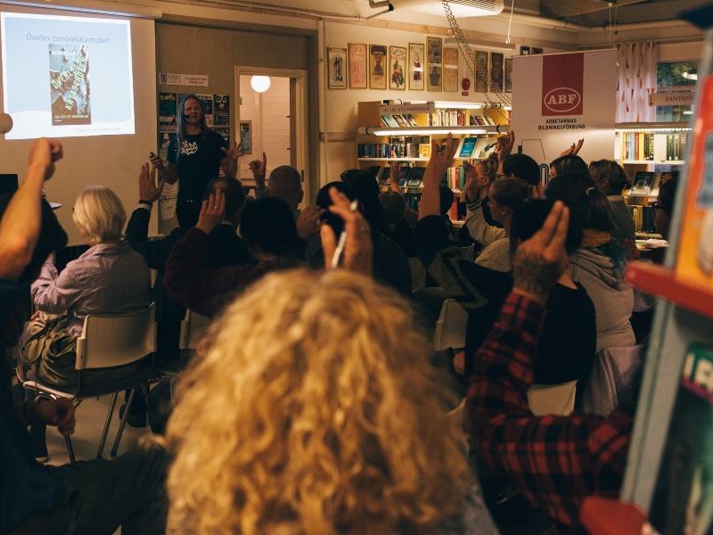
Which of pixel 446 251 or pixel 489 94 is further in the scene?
pixel 489 94

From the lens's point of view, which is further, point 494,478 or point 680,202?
point 494,478

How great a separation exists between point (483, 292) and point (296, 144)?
7.31 m

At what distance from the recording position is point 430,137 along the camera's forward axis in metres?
9.64

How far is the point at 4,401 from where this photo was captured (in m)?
2.02

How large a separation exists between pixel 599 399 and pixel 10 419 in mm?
1670

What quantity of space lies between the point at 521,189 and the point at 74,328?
2.06 m

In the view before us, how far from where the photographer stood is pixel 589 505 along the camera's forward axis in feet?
3.66

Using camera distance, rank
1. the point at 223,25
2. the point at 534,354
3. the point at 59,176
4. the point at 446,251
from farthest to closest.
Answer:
the point at 223,25
the point at 59,176
the point at 446,251
the point at 534,354

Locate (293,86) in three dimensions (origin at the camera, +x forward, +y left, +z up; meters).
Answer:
(9.76, 0.71, 2.06)

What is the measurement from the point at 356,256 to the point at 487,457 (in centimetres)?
43

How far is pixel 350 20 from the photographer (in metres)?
9.93

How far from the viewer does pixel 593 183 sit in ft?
12.1

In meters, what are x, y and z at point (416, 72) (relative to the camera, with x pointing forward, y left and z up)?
(10.93, -0.77, 2.48)

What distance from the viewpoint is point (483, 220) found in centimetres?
480

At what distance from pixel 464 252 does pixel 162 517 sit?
2478mm

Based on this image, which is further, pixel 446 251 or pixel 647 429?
pixel 446 251

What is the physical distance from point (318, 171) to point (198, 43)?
206 cm

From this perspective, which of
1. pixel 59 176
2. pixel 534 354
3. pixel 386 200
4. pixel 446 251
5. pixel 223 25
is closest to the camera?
pixel 534 354

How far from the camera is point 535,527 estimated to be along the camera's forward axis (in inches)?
134

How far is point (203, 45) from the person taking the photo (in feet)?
28.1

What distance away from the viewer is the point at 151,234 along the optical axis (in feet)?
26.0

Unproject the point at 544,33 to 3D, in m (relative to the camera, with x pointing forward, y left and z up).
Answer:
(12.82, -2.81, 3.50)
